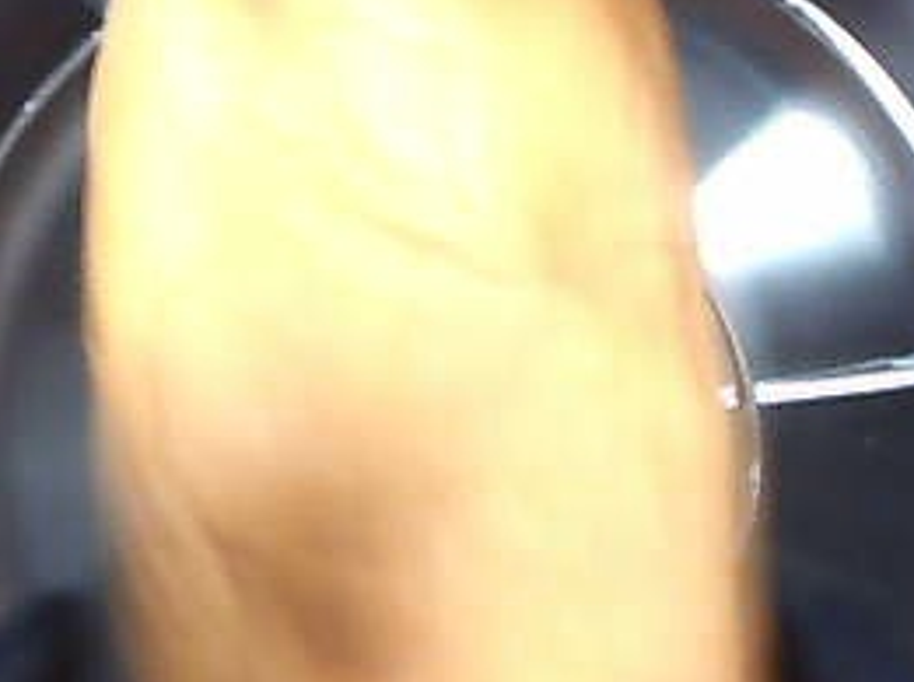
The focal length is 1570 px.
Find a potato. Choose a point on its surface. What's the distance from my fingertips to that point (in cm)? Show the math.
Where the fingertips would meet: pixel (429, 642), depth ≈ 12.3 cm
Potato: pixel (425, 459), depth ≈ 10.3 cm
Forward = object depth − fingertip depth = 10.3 − 12.3 = -2.0 cm
Right of the fingertips ≈ 0.0 cm
Down from the fingertips ≈ -1.7 cm
Total distance = √(forward² + right² + down²) = √((-2.0)² + 0.0² + (-1.7)²) = 2.6 cm
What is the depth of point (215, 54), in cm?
10.7
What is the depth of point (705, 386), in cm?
10.7
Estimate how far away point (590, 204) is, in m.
0.107
